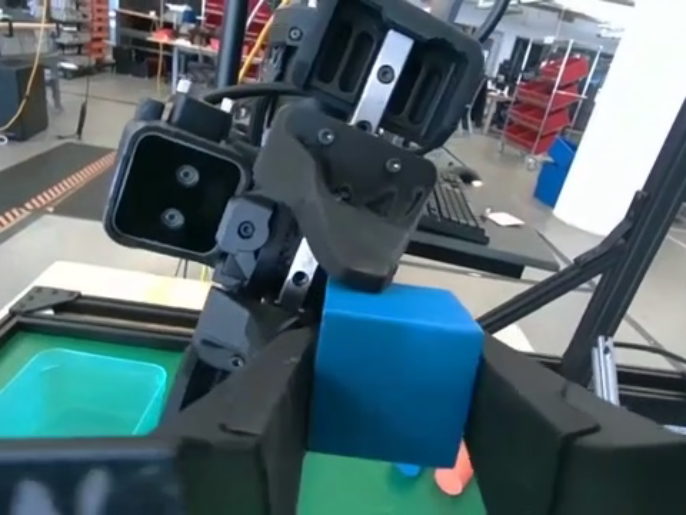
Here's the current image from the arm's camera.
| depth reading for the spot at pixel (625, 122) (feet) | 11 |
| the spot at pixel (623, 175) camera distance (feet) | 11 |
| estimated 3D distance, the spot at pixel (623, 175) to the blue block at (395, 375) (feet) | 13 |
| the spot at pixel (23, 206) depth (feet) | 9 |
| the spot at pixel (632, 120) z-depth (feet) | 11 |
| estimated depth of the spot at pixel (502, 159) (feet) | 16 |
| measured distance the spot at pixel (285, 179) to the spot at pixel (632, 120) (feet) | 13 |
| 3D distance between the spot at pixel (416, 49) and the spot at pixel (23, 206) (feet) | 10 |
